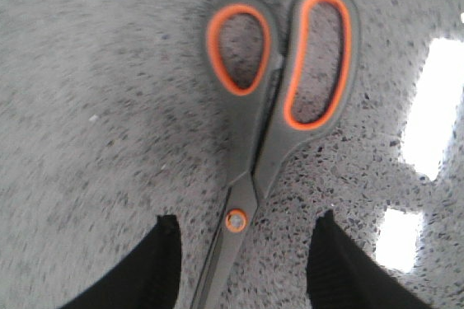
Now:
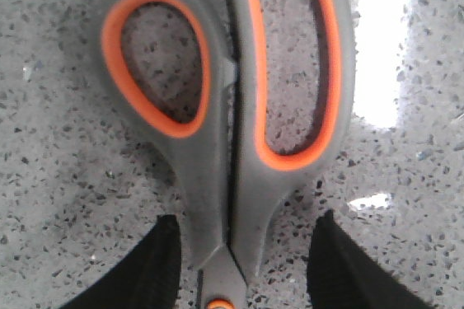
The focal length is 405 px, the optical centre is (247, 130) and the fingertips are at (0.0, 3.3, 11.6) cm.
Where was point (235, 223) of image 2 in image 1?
[259, 159]
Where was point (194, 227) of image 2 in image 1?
[233, 157]
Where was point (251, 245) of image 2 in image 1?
[266, 175]
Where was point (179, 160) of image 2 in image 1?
[234, 110]
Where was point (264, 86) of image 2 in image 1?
[298, 75]
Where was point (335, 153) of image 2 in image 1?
[331, 125]
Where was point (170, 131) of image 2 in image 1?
[232, 90]
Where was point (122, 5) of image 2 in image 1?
[225, 11]
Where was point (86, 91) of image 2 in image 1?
[189, 58]
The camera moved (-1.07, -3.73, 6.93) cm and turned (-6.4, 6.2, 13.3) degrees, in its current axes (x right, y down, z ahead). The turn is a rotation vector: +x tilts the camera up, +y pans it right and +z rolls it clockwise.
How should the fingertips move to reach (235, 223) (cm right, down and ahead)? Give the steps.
Match in image 1: (259, 159)
Lens distortion: small
With the camera's turn undone = (259, 159) rotated by (6.4, -6.2, -13.3) degrees = (217, 116)
Disparity in y = 116 - 223 = -107 px
Pixels from centre = 116 - 130 = -14 px
Depth = (focal length × move down - pixels from centre × move ahead) / disparity = (405 × (-3.73) - (-14) × 6.93) / (-107) = (-1510.65 - (-97.02)) / (-107) = -1413.63 / (-107) = 13.2 cm
Right of the camera = (x - centre x) × depth / focal length = (235 - 247) × 13.2 / 405 = -0.4 cm
Down from the camera = (y - centre y) × depth / focal length = (223 - 130) × 13.2 / 405 = 3.0 cm
Offset = (right, down, depth) - fingertips = (-0.4, 3.0, 13.2) - (0.0, 3.3, 11.6) = (-0.4, -0.3, 1.6) cm
Between the fingers? no
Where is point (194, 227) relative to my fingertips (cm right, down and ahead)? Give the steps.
Match in image 1: (233, 157)
Lens distortion: small
With the camera's turn undone = (233, 157) rotated by (6.4, -6.2, -13.3) degrees = (191, 120)
Disparity in y = 120 - 227 = -107 px
Pixels from centre = 120 - 130 = -10 px
Depth = (focal length × move down - pixels from centre × move ahead) / disparity = (405 × (-3.73) - (-10) × 6.93) / (-107) = (-1510.65 - (-69.3)) / (-107) = -1441.35 / (-107) = 13.5 cm
Right of the camera = (x - centre x) × depth / focal length = (194 - 247) × 13.5 / 405 = -1.8 cm
Down from the camera = (y - centre y) × depth / focal length = (227 - 130) × 13.5 / 405 = 3.2 cm
Offset = (right, down, depth) - fingertips = (-1.8, 3.2, 13.5) - (0.0, 3.3, 11.6) = (-1.8, -0.1, 1.9) cm
Between the fingers? no
